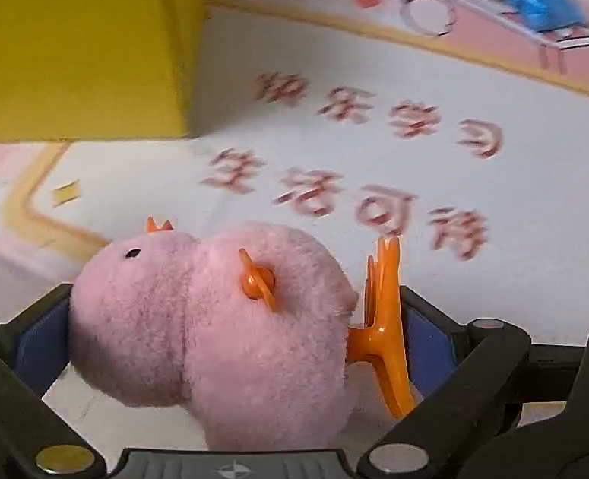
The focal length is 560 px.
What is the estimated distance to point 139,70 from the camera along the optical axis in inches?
9.51

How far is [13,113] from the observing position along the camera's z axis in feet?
0.851

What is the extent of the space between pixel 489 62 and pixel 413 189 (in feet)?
0.395

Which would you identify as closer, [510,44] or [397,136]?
[397,136]

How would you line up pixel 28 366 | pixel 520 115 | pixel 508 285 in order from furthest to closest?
pixel 520 115, pixel 508 285, pixel 28 366

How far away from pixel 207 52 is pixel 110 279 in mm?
237

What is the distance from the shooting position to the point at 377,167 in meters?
0.277

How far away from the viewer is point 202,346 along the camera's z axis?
115 millimetres

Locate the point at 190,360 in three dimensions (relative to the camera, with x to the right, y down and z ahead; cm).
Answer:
(-2.1, 2.6, 11.5)

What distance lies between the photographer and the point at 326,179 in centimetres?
27.2

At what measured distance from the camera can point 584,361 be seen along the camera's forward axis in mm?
81

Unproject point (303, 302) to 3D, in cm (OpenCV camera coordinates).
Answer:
(0.2, 1.3, 11.7)

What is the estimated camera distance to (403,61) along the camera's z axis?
1.060 feet

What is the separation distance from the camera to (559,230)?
0.850 feet

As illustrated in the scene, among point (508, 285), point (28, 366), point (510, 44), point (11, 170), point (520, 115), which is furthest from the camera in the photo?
point (510, 44)

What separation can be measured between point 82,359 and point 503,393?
85 millimetres

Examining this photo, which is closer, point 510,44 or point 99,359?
point 99,359

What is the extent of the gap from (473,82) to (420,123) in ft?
0.173

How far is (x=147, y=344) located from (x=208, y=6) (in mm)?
297

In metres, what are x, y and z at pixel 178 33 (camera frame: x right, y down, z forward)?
(-0.050, -0.089, 0.233)

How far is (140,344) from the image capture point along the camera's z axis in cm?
11.4

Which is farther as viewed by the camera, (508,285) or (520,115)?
(520,115)

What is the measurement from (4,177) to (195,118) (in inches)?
4.19
